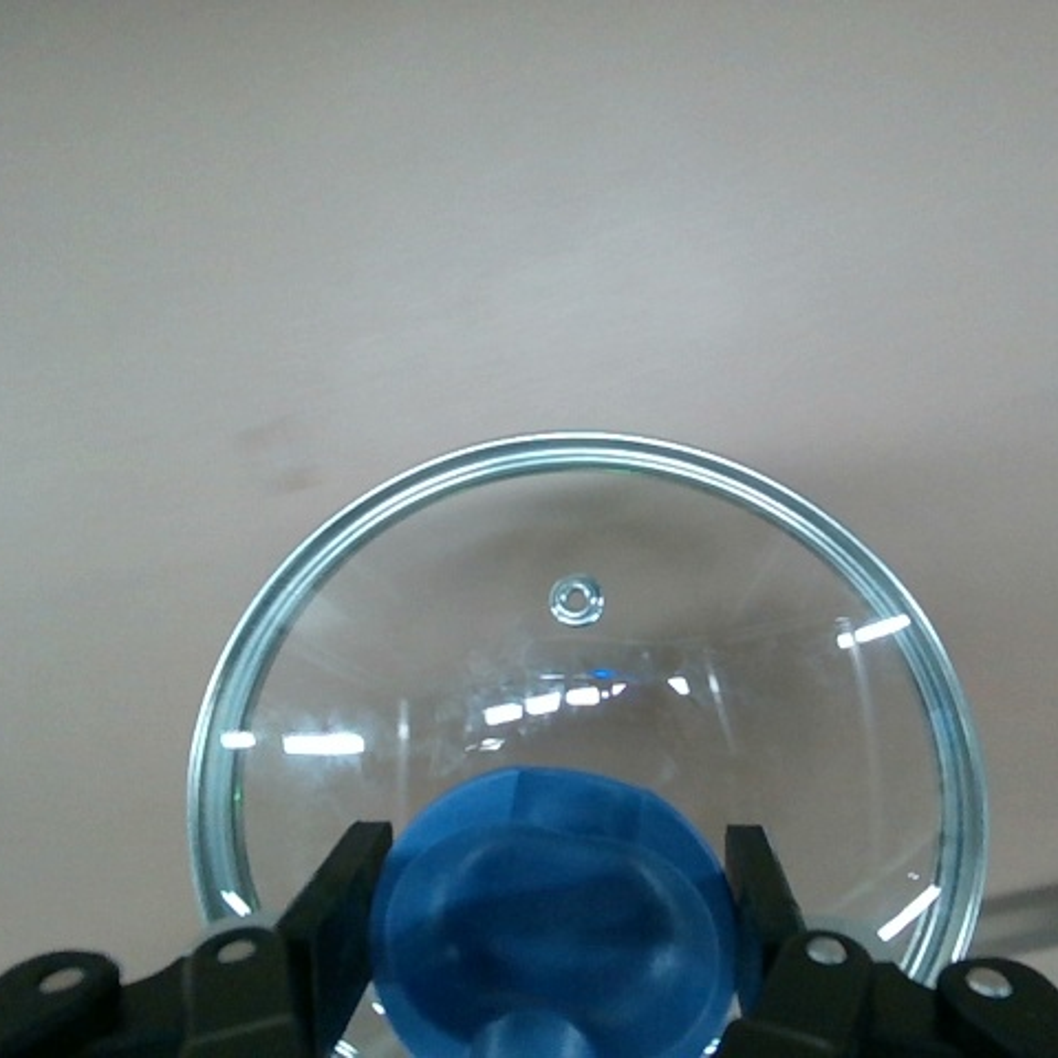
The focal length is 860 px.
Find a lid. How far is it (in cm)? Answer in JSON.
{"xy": [631, 611], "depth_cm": 33.5}
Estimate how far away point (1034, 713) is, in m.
0.359
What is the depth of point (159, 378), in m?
0.329
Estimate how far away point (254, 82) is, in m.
0.312
